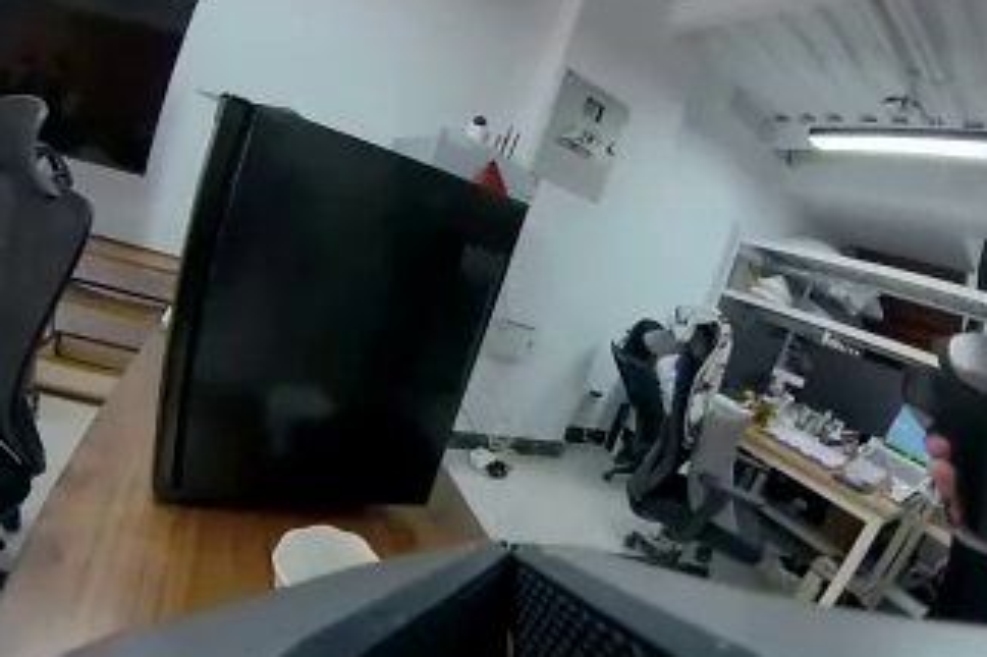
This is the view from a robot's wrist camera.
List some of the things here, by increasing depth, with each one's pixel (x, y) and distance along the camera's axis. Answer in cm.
1. wooden desk: [872, 511]; 140.0 cm
2. black office chair: [686, 487]; 164.8 cm
3. black computer monitor: [866, 392]; 202.9 cm
4. black office chair: [640, 423]; 259.4 cm

